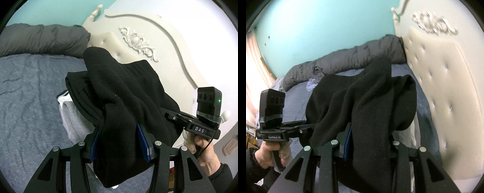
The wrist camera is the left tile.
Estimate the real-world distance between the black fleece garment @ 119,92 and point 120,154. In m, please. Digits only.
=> 0.071
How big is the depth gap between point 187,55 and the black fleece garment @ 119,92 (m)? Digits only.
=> 0.215
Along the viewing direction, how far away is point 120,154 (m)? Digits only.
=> 0.087
